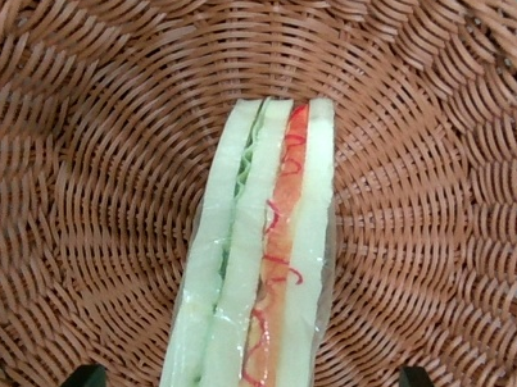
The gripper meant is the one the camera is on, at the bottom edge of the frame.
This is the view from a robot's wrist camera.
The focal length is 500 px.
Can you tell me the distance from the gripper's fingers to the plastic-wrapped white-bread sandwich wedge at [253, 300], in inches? around 1.0 inches
